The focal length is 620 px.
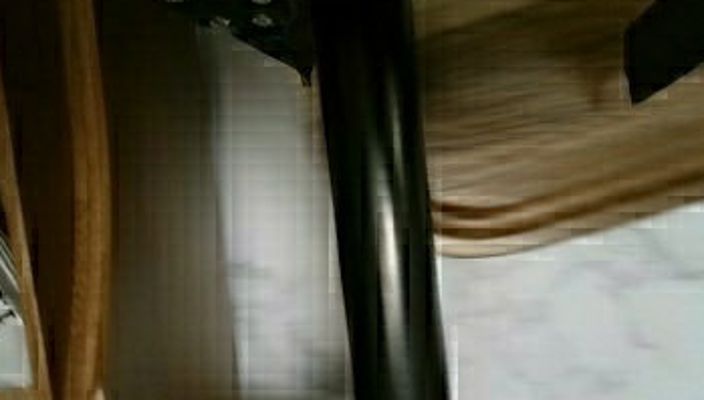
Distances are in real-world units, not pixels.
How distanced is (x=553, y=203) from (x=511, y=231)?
0.016m

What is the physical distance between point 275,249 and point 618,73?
0.124 meters

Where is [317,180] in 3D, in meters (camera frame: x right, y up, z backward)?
(-0.012, 0.007, -0.213)

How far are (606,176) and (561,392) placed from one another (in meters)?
0.076

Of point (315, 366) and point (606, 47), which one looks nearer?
point (606, 47)

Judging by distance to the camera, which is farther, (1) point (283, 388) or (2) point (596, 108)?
(1) point (283, 388)

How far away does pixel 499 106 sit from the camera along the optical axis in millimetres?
195

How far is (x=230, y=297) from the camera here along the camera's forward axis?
21.6 centimetres

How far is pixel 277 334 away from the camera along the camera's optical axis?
217mm

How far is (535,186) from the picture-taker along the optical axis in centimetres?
19.8

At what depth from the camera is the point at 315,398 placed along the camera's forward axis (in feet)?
0.717

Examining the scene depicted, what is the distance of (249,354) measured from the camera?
21.8 cm

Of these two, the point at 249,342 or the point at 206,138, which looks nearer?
the point at 206,138

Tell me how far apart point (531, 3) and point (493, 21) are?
0.50 inches

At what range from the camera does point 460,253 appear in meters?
0.203

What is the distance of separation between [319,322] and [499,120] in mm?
91

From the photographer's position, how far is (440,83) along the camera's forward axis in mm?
196

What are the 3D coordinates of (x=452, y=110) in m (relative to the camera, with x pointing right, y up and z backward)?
(0.032, 0.028, -0.196)

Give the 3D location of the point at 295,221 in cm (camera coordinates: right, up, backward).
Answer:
(-1.9, -0.7, -21.4)

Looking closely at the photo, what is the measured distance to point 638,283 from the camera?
0.693 ft

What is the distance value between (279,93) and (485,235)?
3.26 inches
